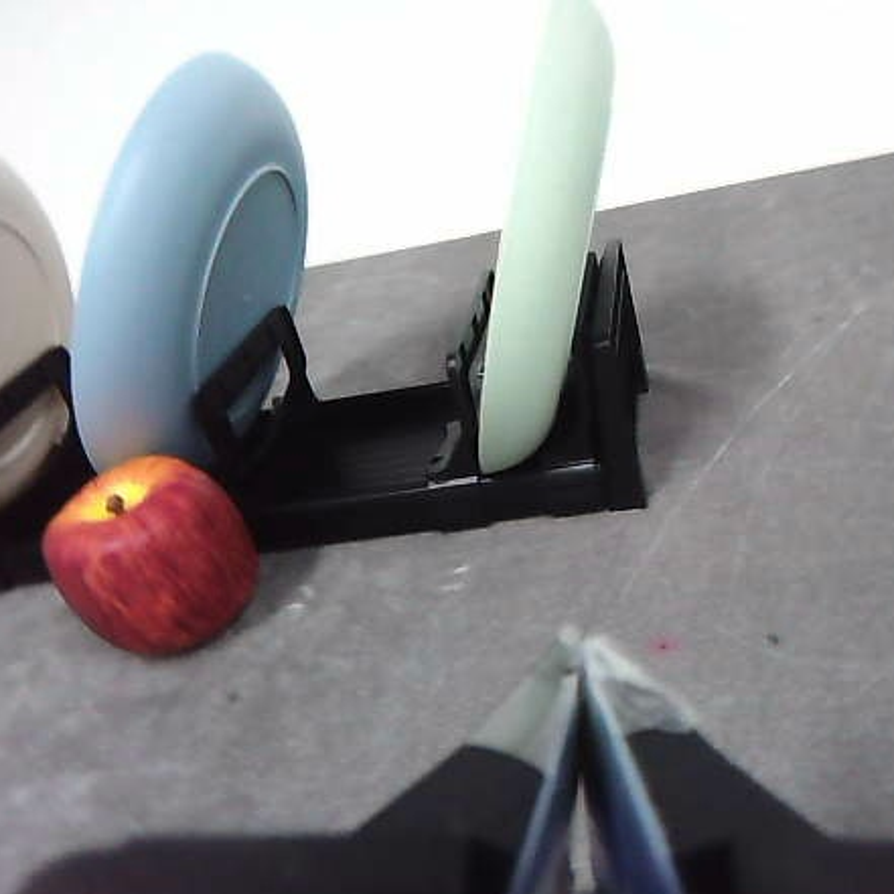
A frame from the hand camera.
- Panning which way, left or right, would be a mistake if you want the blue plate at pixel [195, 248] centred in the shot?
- Right
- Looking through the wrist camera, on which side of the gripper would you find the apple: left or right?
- Left
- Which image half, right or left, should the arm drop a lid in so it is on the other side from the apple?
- Right
